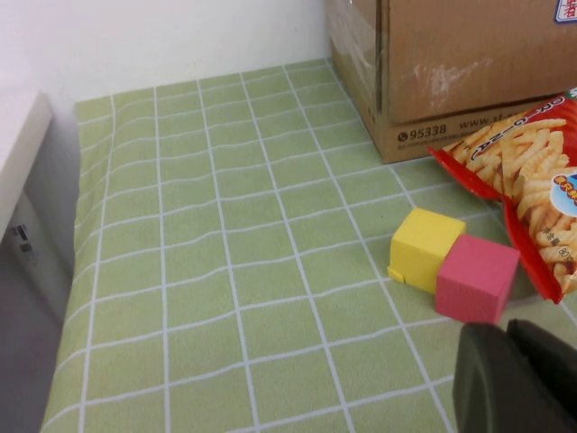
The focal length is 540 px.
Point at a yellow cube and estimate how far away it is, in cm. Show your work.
Position in the image: (426, 249)
Edge pixels: (405, 282), (438, 214)
Span in the image = √((438 − 405)² + (282 − 214)²) = 76 px
Physical span ≈ 4.9 cm
Distance from the camera = focal length × physical span ÷ span in the image = 540 × 4.9 ÷ 76 = 34.8 cm
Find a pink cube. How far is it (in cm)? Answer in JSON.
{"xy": [477, 279], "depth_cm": 31.1}
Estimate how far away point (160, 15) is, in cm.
57.1
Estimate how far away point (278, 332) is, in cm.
34.2
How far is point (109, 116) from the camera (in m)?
0.592
